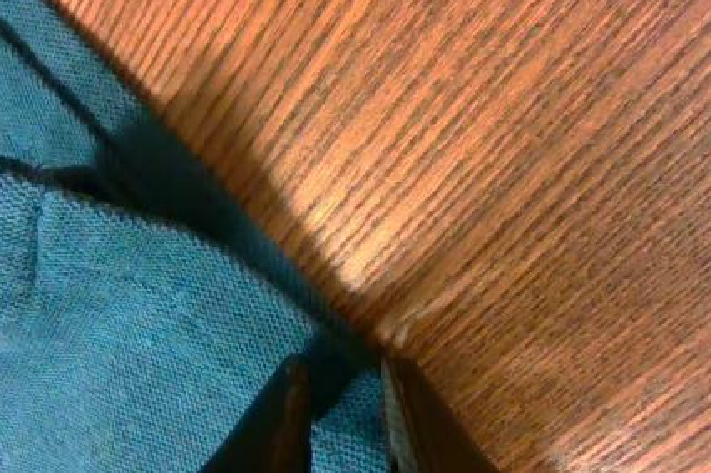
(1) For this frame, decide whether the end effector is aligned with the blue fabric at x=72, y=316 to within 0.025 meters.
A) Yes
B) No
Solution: B) No
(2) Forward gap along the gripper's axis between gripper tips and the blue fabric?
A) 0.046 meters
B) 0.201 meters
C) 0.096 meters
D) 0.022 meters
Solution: D) 0.022 meters
